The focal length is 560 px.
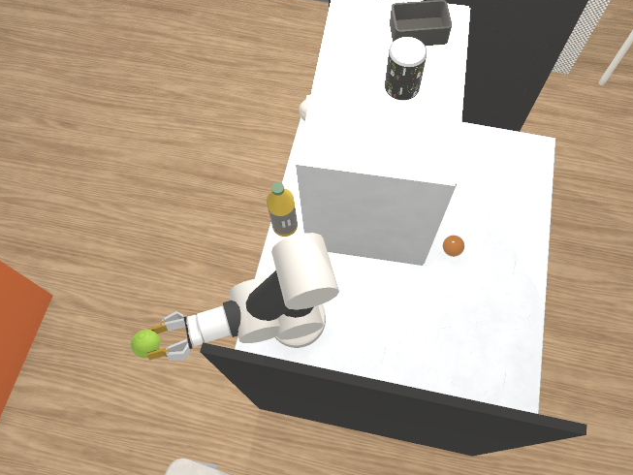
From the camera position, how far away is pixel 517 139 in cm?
161.2

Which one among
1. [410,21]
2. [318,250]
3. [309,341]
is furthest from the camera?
[309,341]

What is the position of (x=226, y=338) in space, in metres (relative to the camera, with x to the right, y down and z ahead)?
(-0.342, 0.386, 2.124)

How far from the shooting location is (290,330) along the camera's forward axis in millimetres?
1254

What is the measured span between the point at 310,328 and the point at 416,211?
363 mm

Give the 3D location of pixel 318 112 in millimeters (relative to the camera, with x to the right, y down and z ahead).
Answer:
(5, -256, 1145)

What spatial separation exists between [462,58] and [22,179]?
2.01m

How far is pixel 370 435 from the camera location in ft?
6.45

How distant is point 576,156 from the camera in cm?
239.9

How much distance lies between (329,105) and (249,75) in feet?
5.23

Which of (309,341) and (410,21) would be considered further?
(309,341)

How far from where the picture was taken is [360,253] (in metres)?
1.46

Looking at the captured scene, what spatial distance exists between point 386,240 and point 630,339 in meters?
1.30

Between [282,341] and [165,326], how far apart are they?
0.28 meters

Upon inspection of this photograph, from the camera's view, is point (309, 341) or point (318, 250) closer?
point (318, 250)

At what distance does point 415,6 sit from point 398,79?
228 mm

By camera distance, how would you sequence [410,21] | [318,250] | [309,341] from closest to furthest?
[318,250]
[410,21]
[309,341]

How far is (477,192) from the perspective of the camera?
154.5cm

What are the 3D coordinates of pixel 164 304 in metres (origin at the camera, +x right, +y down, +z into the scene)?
(-0.592, 0.263, 2.186)

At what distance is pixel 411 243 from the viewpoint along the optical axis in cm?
134.6

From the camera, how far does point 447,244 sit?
143.3 cm

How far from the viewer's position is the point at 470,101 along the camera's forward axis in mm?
2088
